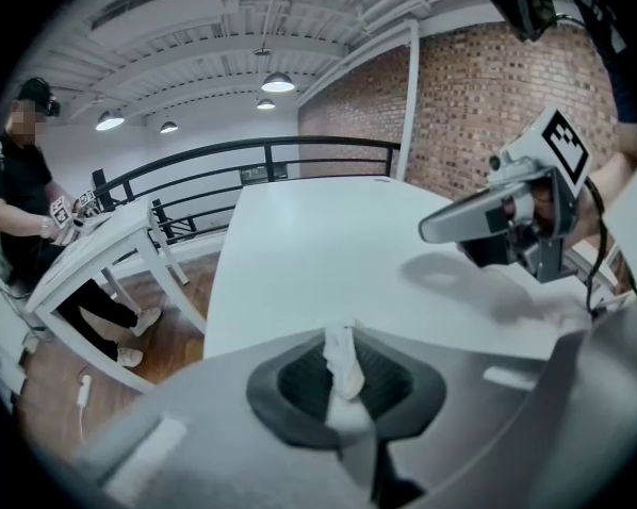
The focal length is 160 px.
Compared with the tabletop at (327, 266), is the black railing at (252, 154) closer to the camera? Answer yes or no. No.
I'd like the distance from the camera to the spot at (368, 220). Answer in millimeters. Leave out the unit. 276
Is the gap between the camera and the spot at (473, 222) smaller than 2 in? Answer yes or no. No.
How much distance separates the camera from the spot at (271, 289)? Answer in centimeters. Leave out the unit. 15.8
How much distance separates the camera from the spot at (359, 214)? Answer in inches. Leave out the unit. 11.8
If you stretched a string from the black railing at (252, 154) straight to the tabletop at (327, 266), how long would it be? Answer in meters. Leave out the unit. 5.155
